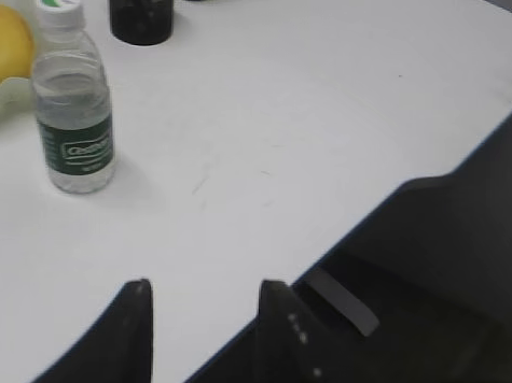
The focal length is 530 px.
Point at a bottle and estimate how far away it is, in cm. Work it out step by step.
Location: (68, 76)
Edge pixels: (34, 96), (107, 86)
Size in pixels = sqrt((107 - 34)**2 + (96 - 86)**2) = 74 px
Actual size ~ 5.3 cm
Depth = focal length * actual size / size in pixels = 530 * 5.3 / 74 = 38.0 cm
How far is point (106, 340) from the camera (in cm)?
8.9
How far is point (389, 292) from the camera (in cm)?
113.1
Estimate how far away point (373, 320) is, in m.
1.050
